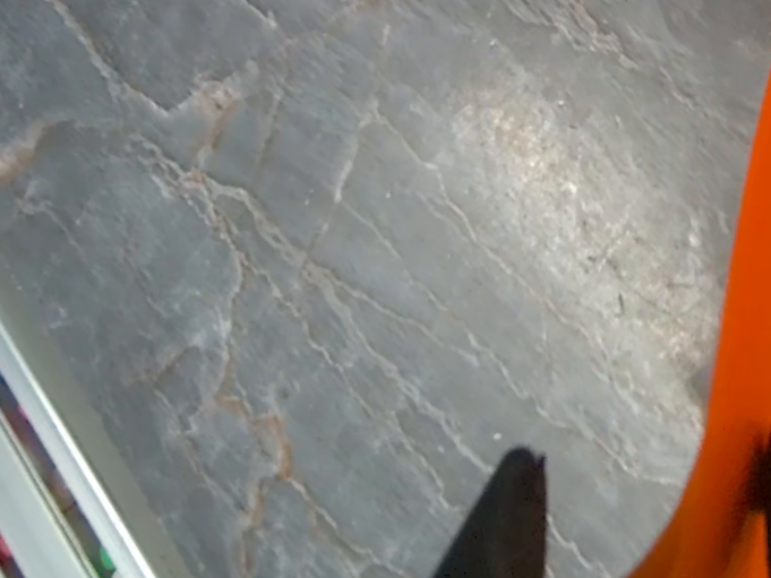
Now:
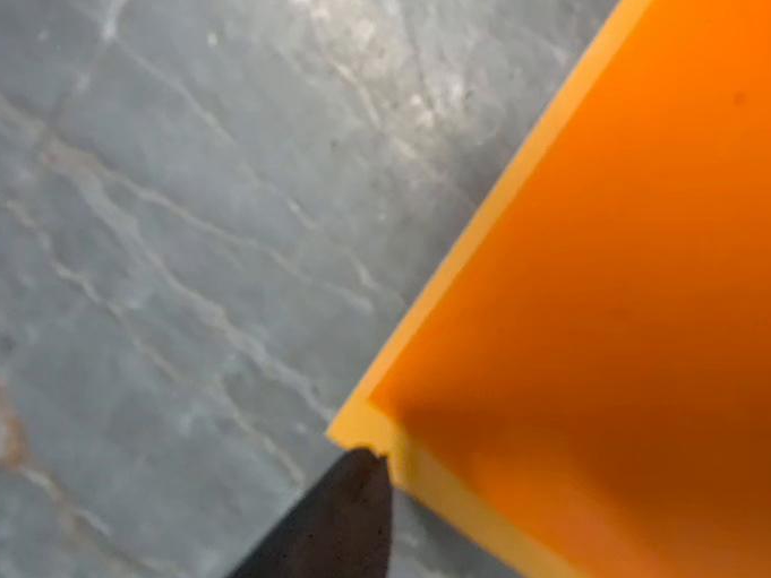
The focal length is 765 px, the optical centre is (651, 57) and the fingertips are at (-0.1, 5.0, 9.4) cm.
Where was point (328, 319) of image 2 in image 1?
[454, 371]
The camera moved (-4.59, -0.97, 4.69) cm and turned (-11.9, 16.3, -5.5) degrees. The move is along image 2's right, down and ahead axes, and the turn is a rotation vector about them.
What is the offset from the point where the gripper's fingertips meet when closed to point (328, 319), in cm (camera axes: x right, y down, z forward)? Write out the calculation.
Match in image 1: (454, 371)
Lens distortion: small
Without the rotation = (454, 371) rotated by (11.9, -16.3, 5.5) degrees = (192, 192)
Shift in x = 192 - 328 = -136 px
Pixels from centre = 192 - 651 = -459 px
Depth = (focal length * move right - pixels from centre * move ahead) / shift = (765 * (-4.59) - (-459) * 4.69) / (-136) = (-3511.35 - (-2152.71)) / (-136) = -1358.64 / (-136) = 10.0 cm
Right of the camera: about -4.2 cm
Down from the camera: about 3.2 cm
Offset = (right, down, depth) - fingertips = (-4.2, 3.2, 10.0) - (-0.1, 5.0, 9.4) = (-4.1, -1.8, 0.6) cm
Would closing now pinch that exact spot? maybe
